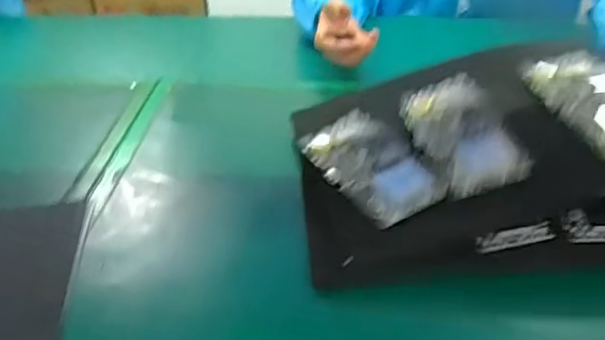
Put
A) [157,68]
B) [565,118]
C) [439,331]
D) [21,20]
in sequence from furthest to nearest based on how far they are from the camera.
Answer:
[157,68] → [21,20] → [565,118] → [439,331]

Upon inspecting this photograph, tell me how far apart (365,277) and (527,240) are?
134 mm

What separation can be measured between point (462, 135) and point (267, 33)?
3.278ft

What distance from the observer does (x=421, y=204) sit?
501 mm

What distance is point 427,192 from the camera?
0.51 meters

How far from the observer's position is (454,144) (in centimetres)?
54.0

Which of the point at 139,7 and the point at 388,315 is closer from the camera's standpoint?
the point at 388,315

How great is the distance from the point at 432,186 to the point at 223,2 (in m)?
1.04

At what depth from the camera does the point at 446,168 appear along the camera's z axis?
51.8cm

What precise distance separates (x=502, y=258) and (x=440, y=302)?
6.1 centimetres

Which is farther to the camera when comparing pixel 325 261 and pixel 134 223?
pixel 134 223

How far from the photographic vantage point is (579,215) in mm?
512

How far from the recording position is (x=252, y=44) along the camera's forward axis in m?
1.48

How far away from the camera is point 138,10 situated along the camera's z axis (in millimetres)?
1433

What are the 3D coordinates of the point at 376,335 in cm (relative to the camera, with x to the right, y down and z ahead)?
(5.7, 12.8, 47.2)

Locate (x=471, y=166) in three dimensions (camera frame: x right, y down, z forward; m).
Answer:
(0.140, -0.003, 0.506)

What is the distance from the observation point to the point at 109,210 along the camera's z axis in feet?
1.83

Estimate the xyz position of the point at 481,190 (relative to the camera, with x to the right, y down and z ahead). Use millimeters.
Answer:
(147, 17, 501)

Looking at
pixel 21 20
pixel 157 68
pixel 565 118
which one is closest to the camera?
pixel 565 118

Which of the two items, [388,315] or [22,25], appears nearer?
[388,315]

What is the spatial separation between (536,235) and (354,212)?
0.15 metres

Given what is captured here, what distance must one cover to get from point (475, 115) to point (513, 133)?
0.06 meters

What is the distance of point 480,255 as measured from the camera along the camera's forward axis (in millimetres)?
484
